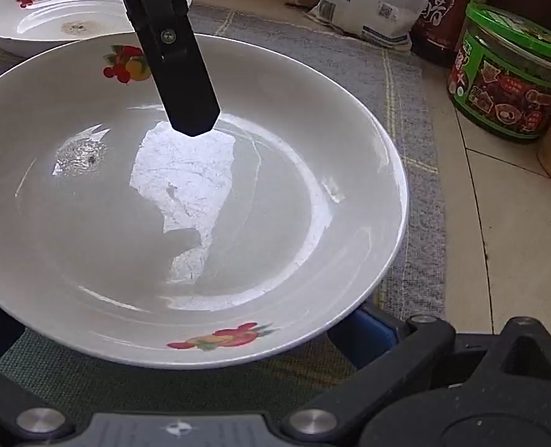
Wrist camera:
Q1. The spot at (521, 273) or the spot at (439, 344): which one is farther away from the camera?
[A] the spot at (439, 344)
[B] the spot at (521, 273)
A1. [B] the spot at (521, 273)

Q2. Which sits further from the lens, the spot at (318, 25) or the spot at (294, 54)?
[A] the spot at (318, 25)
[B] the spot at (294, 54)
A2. [A] the spot at (318, 25)

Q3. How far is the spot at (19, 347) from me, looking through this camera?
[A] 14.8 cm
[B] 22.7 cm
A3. [A] 14.8 cm

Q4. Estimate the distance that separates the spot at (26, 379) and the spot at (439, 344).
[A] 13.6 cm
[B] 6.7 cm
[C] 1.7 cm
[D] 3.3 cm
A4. [A] 13.6 cm

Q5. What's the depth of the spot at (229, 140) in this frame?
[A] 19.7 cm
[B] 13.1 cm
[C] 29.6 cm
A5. [A] 19.7 cm

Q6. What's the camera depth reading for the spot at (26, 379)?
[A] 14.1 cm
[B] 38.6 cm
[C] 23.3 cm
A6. [A] 14.1 cm

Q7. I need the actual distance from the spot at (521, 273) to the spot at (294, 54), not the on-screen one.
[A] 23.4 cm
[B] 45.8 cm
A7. [A] 23.4 cm

